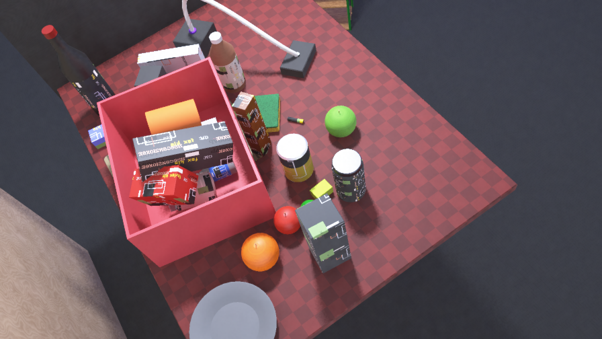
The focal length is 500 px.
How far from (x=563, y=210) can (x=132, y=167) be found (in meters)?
1.59

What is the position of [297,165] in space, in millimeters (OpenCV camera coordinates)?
(-9, -9, 1169)

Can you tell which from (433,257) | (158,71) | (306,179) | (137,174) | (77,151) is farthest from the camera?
(77,151)

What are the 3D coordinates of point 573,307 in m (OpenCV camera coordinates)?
(0.952, 0.482, 1.763)

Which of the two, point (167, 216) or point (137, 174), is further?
point (167, 216)

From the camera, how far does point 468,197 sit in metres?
1.15

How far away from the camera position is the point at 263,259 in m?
1.08

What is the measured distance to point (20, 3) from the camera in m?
1.31

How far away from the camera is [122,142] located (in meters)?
1.30

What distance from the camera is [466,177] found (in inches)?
46.27

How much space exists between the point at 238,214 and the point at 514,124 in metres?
1.51

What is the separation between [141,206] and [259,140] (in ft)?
1.07

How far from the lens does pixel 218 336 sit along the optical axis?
42.23 inches

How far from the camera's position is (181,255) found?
1173 millimetres

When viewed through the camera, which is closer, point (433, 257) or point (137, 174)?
point (137, 174)

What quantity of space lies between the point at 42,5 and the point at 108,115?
1.200ft

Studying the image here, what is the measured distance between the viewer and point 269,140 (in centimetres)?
129.4

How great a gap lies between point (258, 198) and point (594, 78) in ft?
6.06

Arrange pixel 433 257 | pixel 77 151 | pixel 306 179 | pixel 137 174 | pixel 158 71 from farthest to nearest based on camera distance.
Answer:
pixel 77 151 → pixel 433 257 → pixel 158 71 → pixel 306 179 → pixel 137 174

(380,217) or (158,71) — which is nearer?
(380,217)

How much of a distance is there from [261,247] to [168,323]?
1.07 m

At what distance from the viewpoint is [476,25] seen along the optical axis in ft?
8.15

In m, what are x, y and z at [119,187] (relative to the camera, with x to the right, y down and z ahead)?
(-0.399, 0.039, 1.108)
